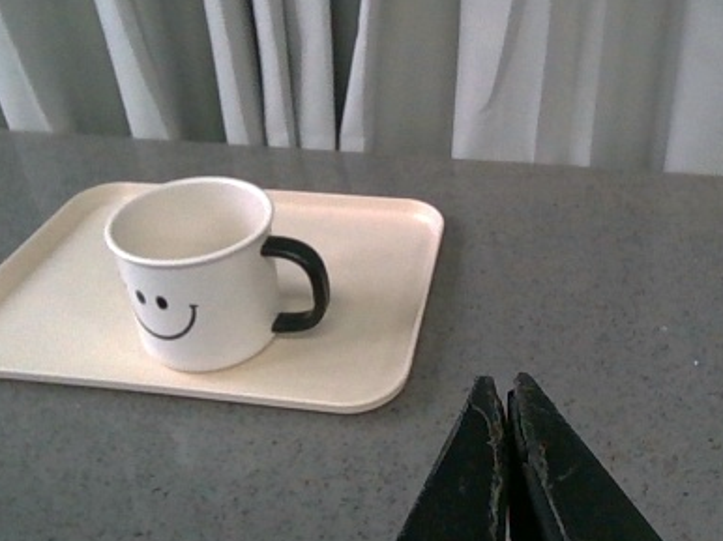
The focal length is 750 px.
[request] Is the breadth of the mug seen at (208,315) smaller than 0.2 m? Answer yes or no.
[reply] Yes
